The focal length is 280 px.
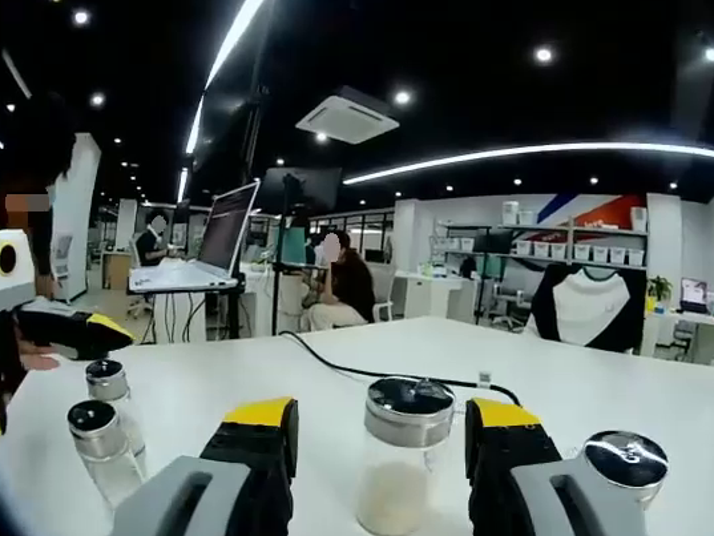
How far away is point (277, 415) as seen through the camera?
0.090 metres

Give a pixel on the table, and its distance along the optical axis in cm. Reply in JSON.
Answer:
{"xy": [597, 383], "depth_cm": 35.8}

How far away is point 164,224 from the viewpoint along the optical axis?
2.953 meters

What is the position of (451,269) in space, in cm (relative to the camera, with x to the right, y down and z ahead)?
(184.1, 2.0, 527.7)

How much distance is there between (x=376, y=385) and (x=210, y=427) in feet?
0.743

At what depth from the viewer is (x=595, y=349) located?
22.63 inches

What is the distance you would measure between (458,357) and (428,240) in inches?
202.23

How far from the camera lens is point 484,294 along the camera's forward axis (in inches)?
160.83

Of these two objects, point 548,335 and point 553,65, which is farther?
point 553,65

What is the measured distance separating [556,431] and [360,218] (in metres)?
5.812

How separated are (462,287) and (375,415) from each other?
387.8cm

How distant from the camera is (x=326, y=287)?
208.7 cm

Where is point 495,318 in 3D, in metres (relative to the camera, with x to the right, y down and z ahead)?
(2.208, 0.808, 4.061)

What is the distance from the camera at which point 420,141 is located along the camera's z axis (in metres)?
3.883

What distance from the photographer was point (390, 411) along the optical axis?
5.32 inches

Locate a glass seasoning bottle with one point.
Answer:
[406, 456]

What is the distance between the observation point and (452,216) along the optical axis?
5298mm

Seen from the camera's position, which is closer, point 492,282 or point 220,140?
point 220,140

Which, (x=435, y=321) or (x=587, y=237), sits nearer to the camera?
(x=435, y=321)
